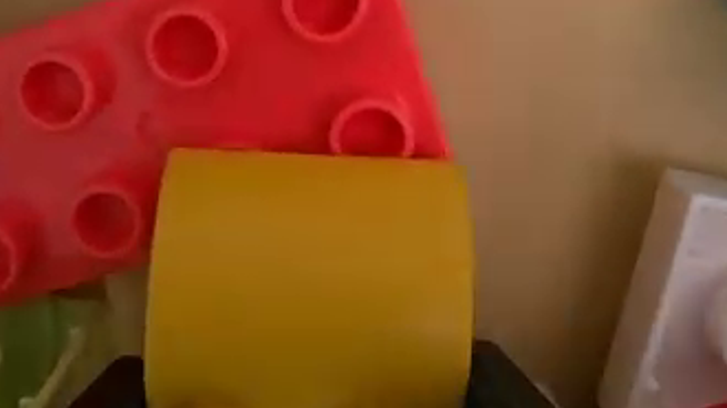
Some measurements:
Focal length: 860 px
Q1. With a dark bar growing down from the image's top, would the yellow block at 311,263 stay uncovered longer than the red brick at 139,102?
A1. yes

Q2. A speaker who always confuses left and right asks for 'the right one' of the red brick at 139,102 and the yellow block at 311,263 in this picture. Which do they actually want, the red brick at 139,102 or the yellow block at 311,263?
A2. the red brick

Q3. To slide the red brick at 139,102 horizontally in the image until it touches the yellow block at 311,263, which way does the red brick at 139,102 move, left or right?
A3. right

